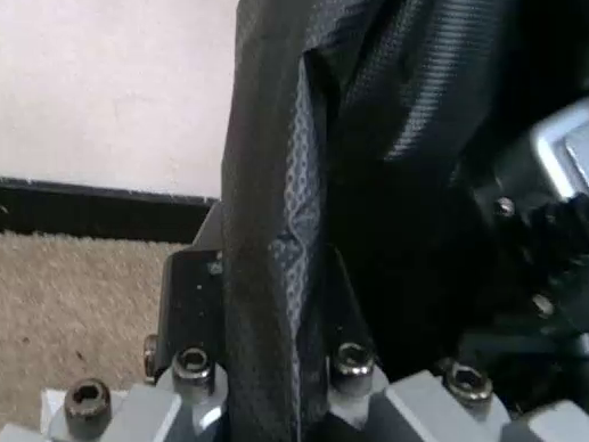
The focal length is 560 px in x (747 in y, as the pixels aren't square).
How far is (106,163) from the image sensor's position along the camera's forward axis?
0.57 metres

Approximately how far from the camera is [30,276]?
0.56 metres

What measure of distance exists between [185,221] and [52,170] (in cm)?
15.6

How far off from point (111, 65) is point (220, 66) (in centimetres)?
10.8

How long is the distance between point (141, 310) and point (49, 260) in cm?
11.2

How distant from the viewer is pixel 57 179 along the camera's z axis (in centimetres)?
56.5

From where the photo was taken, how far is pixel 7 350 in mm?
505

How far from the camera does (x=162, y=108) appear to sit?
0.56 meters

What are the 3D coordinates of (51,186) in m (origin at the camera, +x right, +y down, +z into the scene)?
(-0.261, -0.028, 0.568)

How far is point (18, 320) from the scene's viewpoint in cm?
52.7

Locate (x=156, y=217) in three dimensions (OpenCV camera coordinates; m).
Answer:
(-0.158, -0.003, 0.622)

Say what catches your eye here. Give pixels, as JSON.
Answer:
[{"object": "bag", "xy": [385, 49]}]

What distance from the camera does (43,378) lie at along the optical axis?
0.50m

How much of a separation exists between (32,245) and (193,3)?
10.78 inches

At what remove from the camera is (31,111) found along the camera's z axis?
51.5 cm
